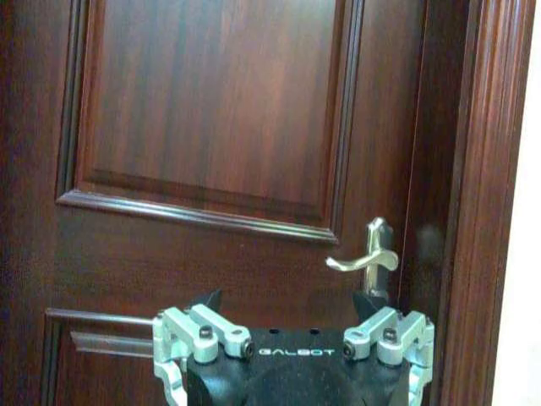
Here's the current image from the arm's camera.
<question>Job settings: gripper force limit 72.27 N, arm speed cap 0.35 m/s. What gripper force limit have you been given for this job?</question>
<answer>72.27 N</answer>
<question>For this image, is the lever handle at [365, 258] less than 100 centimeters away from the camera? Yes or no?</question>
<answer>Yes</answer>
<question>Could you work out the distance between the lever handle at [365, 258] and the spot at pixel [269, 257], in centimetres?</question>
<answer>15.4 centimeters</answer>
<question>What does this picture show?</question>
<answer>It shows my gripper in front of a dark reddish-brown panelled door with a shiny metal handle.</answer>
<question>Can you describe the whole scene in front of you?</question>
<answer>A closed, dark reddish-brown door with raised panel mouldings fills most of the view, with a shiny metal lever handle on its right side. A matching door frame and a strip of white wall are at the right edge. My black and silver gripper, marked GALBOT, is at the bottom of the view.</answer>
